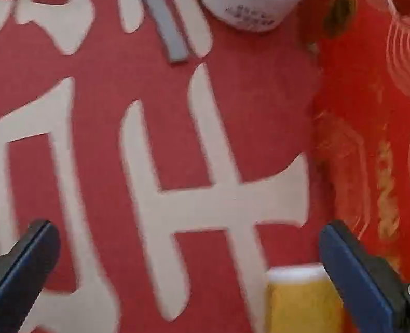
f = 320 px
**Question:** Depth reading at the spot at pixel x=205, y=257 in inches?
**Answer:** 6.0 in

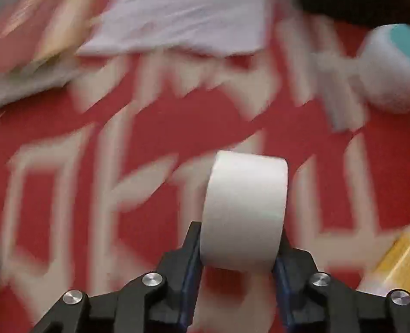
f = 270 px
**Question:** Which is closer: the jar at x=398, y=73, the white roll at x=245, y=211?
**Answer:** the white roll

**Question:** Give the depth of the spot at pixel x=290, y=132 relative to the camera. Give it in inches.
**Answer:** 6.9 in

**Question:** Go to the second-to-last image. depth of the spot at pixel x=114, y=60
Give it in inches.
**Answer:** 6.4 in

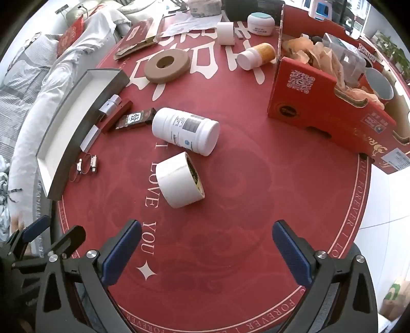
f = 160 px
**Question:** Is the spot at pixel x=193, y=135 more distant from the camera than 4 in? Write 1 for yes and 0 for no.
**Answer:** 1

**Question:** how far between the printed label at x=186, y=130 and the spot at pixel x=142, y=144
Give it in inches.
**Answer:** 3.2 in

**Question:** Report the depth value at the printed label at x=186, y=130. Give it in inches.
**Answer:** 6.0 in

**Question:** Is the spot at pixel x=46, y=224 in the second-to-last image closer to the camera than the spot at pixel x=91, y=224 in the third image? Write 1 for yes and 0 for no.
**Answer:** 1

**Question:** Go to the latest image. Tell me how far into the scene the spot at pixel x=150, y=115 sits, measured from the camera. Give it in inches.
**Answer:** 7.8 in

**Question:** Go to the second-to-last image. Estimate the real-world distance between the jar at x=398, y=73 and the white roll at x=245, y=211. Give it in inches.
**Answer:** 5.7 in

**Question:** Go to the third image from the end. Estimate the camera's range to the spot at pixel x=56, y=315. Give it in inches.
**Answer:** 4.8 in

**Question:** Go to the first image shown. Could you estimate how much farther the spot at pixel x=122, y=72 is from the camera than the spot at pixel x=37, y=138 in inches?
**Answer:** 0.9 in

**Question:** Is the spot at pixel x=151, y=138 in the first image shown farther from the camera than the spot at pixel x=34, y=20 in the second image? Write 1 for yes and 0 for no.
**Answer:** 0

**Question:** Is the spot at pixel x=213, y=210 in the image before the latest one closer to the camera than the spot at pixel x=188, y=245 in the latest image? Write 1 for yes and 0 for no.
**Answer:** 1

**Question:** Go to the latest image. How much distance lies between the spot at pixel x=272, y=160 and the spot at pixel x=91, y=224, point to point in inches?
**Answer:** 10.5 in

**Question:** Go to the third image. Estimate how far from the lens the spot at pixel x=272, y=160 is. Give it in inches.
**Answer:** 6.5 in

